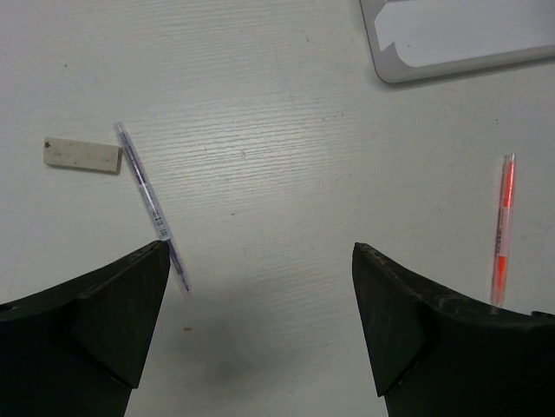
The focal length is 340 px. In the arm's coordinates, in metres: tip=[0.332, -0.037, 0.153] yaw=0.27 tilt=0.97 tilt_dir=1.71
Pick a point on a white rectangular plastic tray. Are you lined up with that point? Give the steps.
White rectangular plastic tray: pixel (421, 38)
Spot straight below the gripper: (233, 244)
Offset right in the picture ≈ 0.174 m
Offset up in the picture ≈ 0.195 m
Picture right, in the arm's axes = (cos(yaw), sin(yaw)) = (cos(0.27), sin(0.27)) = (0.964, 0.267)
Picture up, in the arm's axes = (-sin(yaw), cos(yaw)) = (-0.267, 0.964)
Move = offset right · picture right + offset up · picture up = 0.174 · (0.964, 0.267) + 0.195 · (-0.267, 0.964) = (0.116, 0.234) m
Goal = tip + move = (0.332, -0.037) + (0.116, 0.234) = (0.448, 0.197) m
Distance to move = √(0.116² + 0.234²) = 0.261 m
Lined up (within 0.02 m)? 0.261 ≥ 0.02, so no
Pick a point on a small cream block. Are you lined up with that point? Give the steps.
Small cream block: pixel (61, 152)
Spot straight below the gripper: (233, 244)
Offset right in the picture ≈ -0.132 m
Offset up in the picture ≈ 0.069 m
Picture right, in the arm's axes = (cos(yaw), sin(yaw)) = (cos(0.27), sin(0.27)) = (0.964, 0.267)
Picture up, in the arm's axes = (-sin(yaw), cos(yaw)) = (-0.267, 0.964)
Move = offset right · picture right + offset up · picture up = -0.132 · (0.964, 0.267) + 0.069 · (-0.267, 0.964) = (-0.146, 0.031) m
Goal = tip + move = (0.332, -0.037) + (-0.146, 0.031) = (0.186, -0.006) m
Distance to move = √((-0.146)² + 0.031²) = 0.149 m
Lined up (within 0.02 m)? 0.149 ≥ 0.02, so no
